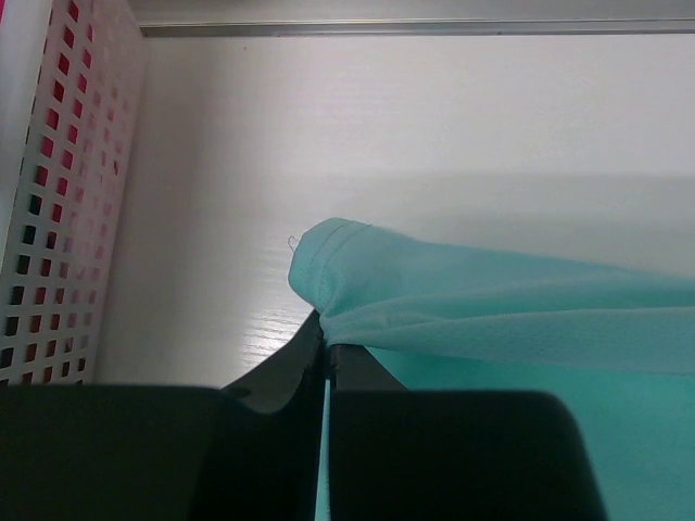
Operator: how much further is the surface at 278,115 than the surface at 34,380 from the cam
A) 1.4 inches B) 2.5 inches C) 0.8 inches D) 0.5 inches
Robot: B) 2.5 inches
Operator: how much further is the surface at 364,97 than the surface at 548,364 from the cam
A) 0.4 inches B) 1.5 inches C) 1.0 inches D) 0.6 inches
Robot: B) 1.5 inches
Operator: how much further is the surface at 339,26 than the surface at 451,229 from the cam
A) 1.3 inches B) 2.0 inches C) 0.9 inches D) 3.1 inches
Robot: A) 1.3 inches
